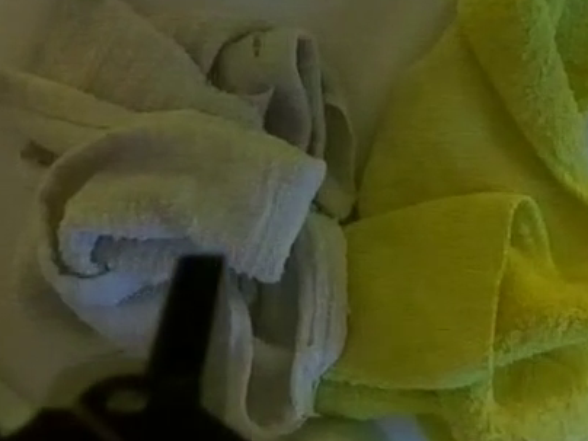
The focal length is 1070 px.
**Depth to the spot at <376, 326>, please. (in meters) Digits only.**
0.420

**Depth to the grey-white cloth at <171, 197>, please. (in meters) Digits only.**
0.396

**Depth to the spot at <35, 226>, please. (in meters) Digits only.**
0.412

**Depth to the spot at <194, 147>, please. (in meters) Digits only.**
0.403

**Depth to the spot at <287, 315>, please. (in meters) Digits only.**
0.420

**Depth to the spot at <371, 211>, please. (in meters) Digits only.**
0.451

